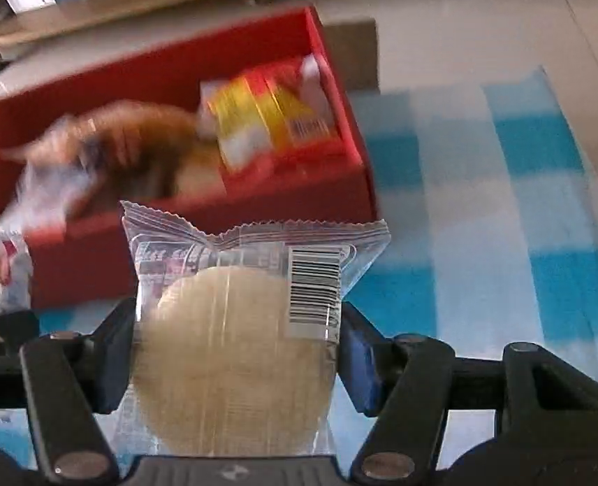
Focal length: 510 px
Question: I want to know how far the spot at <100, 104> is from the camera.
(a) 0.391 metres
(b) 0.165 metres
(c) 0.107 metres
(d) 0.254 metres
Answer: a

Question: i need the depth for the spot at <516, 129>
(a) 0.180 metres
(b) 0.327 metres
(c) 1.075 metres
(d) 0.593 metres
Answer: b

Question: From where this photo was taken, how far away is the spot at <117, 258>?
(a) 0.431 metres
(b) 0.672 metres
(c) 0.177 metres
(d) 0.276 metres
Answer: d

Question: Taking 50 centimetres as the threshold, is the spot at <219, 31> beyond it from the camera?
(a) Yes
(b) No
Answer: b

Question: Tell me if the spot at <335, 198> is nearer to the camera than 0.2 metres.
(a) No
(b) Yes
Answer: a

